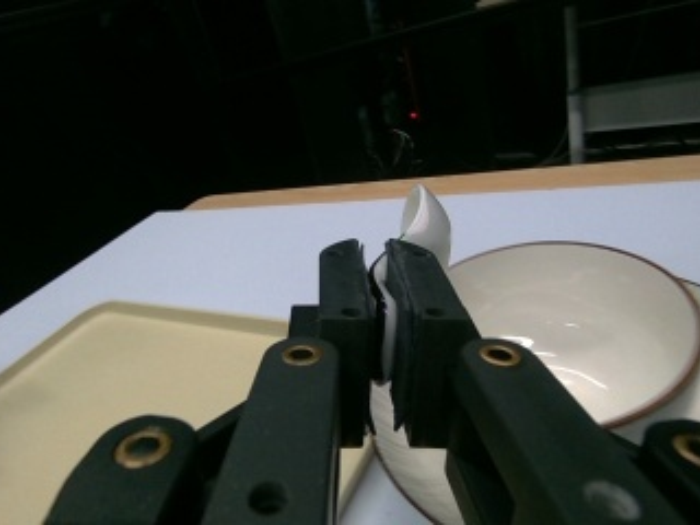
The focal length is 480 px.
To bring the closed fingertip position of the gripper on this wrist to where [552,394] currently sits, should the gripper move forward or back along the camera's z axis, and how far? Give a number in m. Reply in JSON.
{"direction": "back", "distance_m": 0.049}

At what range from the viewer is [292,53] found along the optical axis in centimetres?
151.9

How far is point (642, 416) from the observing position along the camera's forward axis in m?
0.145

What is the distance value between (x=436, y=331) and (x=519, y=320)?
0.574ft

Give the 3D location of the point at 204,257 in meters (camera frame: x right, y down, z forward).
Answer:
(-0.168, -0.007, 0.542)

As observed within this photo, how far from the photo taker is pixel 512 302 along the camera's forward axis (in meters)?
0.239

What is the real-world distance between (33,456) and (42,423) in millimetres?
35

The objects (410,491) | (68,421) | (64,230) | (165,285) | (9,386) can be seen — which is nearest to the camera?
(410,491)

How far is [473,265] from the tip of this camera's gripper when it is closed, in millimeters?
141

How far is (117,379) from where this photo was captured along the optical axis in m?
0.377

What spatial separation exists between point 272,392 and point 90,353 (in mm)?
430

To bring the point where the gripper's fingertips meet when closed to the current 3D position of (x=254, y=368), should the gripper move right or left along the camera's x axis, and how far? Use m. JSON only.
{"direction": "left", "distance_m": 0.073}

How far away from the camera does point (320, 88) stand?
5.141 ft

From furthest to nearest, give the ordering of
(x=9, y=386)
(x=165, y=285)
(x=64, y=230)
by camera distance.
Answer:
1. (x=64, y=230)
2. (x=165, y=285)
3. (x=9, y=386)

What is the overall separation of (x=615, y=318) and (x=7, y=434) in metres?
0.421

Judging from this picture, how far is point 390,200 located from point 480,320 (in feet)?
1.004

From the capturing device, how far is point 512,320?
23.8 cm

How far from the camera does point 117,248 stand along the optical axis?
659 mm

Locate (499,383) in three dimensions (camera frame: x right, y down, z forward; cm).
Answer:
(2.0, 1.7, 6.5)

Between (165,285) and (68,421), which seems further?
(165,285)

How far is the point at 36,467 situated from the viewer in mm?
314

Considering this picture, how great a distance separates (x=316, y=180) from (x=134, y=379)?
1.365 meters

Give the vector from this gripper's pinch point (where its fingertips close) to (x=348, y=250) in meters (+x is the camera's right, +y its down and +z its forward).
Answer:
(-0.005, -0.009, 0.001)

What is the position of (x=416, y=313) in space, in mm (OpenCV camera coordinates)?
(11, 8, 80)

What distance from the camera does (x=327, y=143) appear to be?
1637 millimetres

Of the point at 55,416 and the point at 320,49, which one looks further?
the point at 320,49

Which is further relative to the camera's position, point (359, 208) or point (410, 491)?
point (359, 208)
